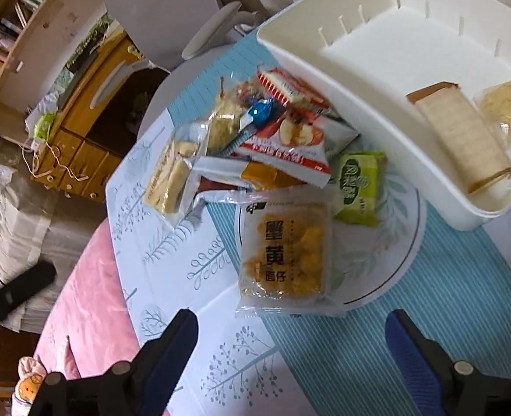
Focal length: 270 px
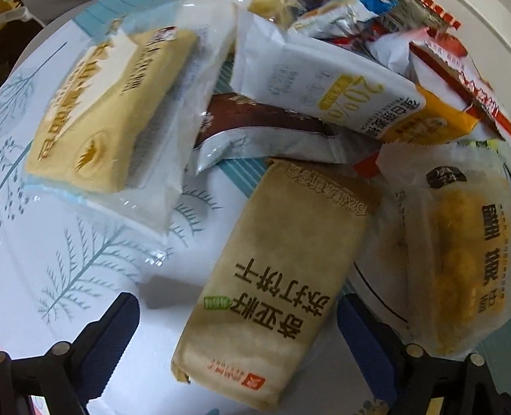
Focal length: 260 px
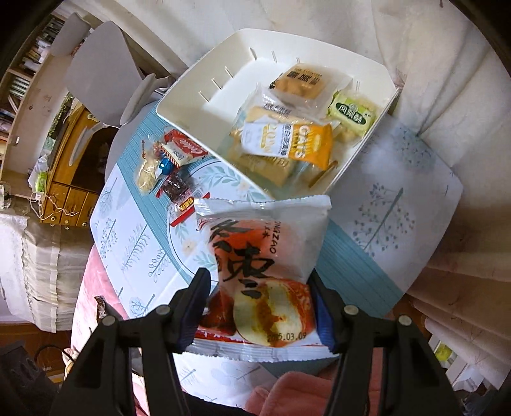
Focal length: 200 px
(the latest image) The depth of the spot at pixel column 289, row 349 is 8.8cm.
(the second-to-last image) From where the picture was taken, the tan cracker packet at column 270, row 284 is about 10.4cm away.
